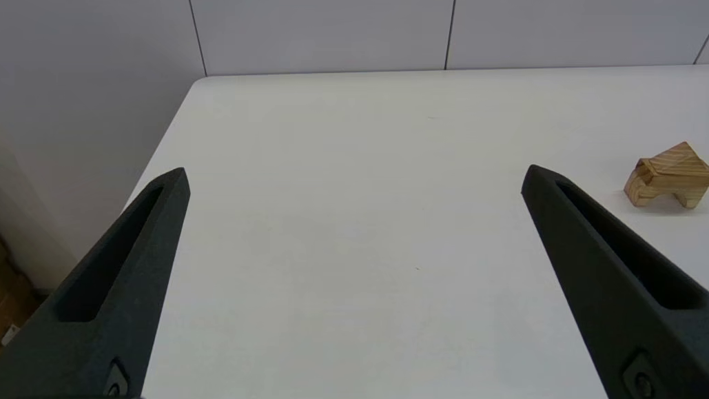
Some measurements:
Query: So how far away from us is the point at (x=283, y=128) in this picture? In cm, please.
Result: 60 centimetres
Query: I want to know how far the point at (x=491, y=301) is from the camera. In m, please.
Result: 0.39 metres
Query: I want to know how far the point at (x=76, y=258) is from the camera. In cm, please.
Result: 104 centimetres
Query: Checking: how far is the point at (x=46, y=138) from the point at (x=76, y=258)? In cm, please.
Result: 36 centimetres
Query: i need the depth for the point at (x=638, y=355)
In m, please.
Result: 0.08 metres
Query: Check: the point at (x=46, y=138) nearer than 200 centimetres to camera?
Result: yes
